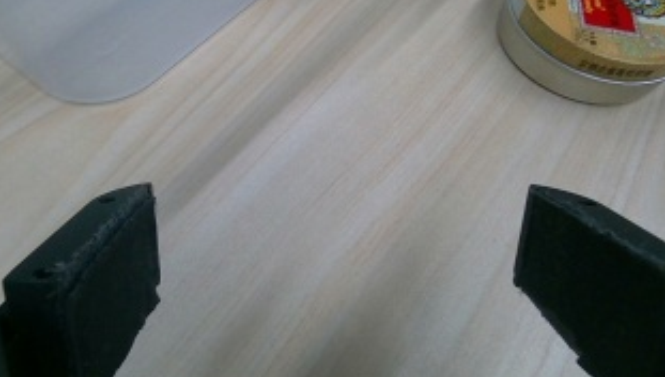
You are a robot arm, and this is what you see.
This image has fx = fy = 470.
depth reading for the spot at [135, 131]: 15.9cm
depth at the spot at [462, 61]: 18.9cm
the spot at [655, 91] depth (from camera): 19.2cm
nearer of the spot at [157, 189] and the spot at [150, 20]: the spot at [157, 189]
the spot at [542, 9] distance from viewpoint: 17.2cm
